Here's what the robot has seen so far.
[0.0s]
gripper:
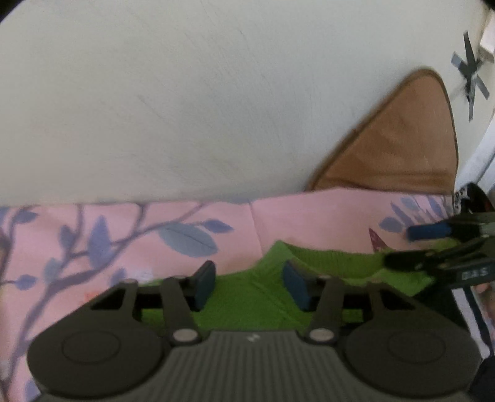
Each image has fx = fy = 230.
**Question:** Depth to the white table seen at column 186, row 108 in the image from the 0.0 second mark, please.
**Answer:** 16.0 cm.

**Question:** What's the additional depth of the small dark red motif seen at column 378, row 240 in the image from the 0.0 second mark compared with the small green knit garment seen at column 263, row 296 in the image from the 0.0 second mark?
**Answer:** 6.7 cm.

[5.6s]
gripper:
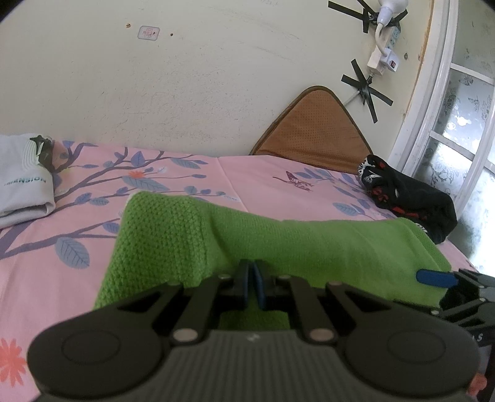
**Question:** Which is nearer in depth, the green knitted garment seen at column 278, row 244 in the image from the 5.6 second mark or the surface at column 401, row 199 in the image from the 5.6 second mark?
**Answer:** The green knitted garment seen at column 278, row 244 in the image from the 5.6 second mark.

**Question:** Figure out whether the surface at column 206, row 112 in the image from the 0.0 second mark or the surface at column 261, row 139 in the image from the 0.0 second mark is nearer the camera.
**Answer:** The surface at column 206, row 112 in the image from the 0.0 second mark.

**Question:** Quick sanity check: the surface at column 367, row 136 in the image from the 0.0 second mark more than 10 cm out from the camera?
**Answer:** Yes.

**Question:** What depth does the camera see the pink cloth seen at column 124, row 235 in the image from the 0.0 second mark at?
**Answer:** 17.4 cm.

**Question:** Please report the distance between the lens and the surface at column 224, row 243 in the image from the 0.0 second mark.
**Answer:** 19.3 cm.

